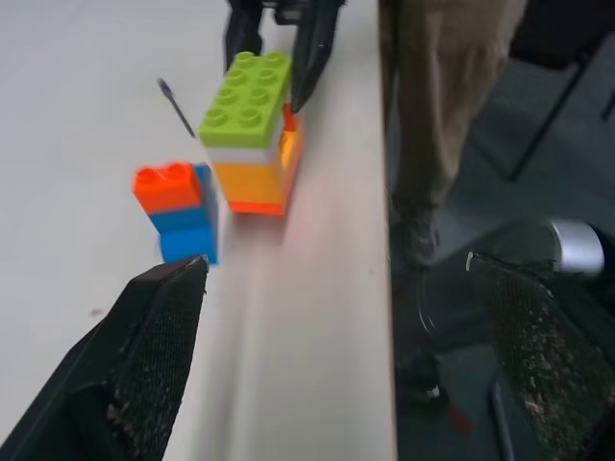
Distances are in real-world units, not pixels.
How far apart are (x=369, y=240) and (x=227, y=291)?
8.9 cm

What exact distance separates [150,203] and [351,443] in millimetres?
150

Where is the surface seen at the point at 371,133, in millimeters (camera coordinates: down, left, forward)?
(-76, -49, 289)

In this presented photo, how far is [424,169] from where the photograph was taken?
0.82 meters

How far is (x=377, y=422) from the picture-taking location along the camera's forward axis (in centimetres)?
17.0

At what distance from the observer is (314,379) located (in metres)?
0.18

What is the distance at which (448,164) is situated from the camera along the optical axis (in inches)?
32.34

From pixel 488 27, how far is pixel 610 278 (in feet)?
1.42

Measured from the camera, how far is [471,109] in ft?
2.39

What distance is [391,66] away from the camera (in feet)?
2.24

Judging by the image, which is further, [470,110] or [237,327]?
[470,110]

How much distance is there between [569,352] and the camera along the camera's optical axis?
6.5 centimetres

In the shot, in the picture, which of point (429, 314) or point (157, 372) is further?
point (429, 314)

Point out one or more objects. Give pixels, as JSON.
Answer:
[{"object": "thin rod", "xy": [176, 104]}]

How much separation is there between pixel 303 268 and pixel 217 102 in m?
0.10

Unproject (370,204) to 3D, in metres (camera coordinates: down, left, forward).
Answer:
(-0.019, -0.041, 0.247)

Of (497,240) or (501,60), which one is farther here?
(501,60)

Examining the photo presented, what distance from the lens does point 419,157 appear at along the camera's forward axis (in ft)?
2.63
